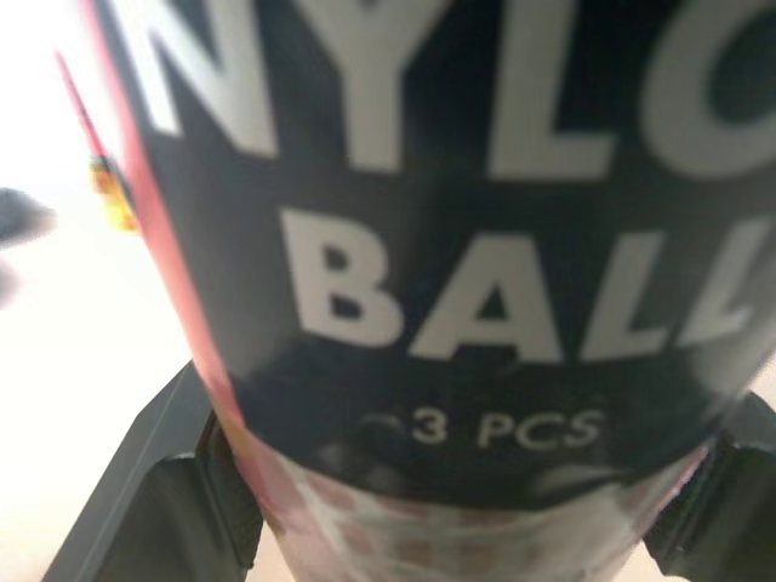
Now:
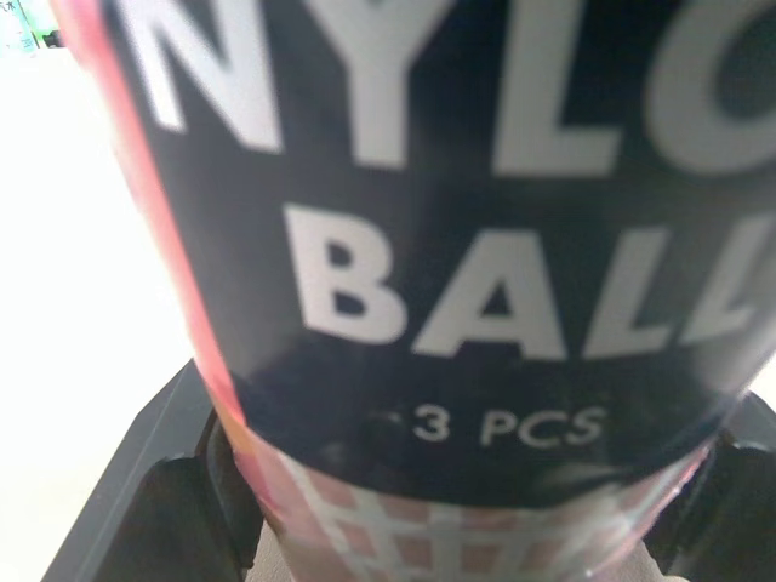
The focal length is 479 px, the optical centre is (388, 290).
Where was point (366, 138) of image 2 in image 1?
moved
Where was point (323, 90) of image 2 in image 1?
moved
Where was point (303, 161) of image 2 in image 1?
moved
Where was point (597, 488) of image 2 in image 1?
moved
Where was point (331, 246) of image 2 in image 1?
moved
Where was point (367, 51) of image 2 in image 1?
moved
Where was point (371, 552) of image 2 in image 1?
moved
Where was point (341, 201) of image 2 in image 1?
moved
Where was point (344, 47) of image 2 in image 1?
moved
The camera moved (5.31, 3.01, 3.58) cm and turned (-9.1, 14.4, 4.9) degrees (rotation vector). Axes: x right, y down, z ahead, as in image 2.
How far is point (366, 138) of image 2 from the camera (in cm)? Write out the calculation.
Match in image 1: it moved, so can't triangulate
Depth ≈ 3.9 cm
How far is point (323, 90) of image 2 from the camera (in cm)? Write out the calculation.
Match in image 1: it moved, so can't triangulate
Depth ≈ 3.8 cm
